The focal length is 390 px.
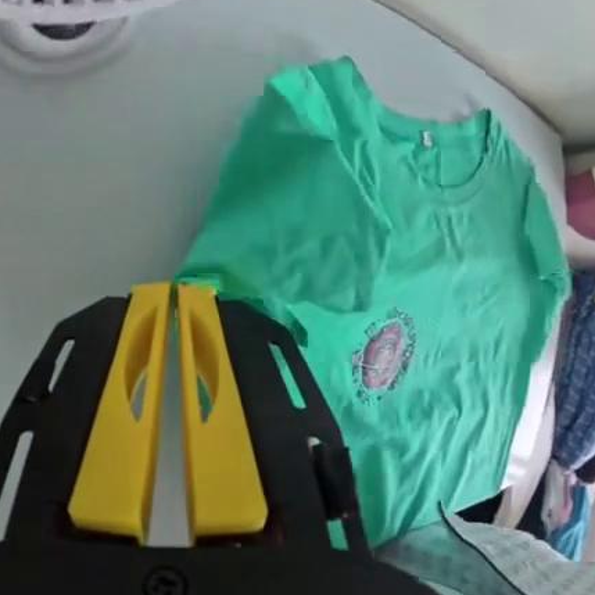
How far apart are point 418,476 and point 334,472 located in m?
0.416

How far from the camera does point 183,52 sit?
260 mm

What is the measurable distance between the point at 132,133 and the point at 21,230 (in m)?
0.104

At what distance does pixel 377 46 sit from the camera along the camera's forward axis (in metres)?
0.368

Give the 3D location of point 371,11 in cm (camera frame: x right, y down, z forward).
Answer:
(10.0, -30.2, 36.5)

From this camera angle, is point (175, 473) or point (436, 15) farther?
point (436, 15)

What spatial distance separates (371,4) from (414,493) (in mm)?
542

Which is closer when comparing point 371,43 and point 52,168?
point 52,168

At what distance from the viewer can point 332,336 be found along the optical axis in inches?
13.36

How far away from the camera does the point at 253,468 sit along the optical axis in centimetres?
7.1

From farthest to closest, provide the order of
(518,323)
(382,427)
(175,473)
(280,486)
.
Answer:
(518,323), (382,427), (175,473), (280,486)

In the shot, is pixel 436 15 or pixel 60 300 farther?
pixel 436 15

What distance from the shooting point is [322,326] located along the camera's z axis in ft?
1.077

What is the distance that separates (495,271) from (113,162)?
45.4 cm

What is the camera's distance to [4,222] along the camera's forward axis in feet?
0.663

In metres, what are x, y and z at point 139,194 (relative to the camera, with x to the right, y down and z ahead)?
(-0.107, -0.072, 0.250)

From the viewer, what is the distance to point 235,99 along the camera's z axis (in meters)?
0.285

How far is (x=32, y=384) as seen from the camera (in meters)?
0.071

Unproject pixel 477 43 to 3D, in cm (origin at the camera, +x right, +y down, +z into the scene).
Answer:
(25.9, -31.8, 43.8)

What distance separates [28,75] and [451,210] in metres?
0.424

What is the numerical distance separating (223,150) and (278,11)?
0.155 metres

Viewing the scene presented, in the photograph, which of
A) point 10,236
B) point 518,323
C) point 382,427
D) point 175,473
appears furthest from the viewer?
point 518,323

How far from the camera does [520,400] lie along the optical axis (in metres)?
0.541
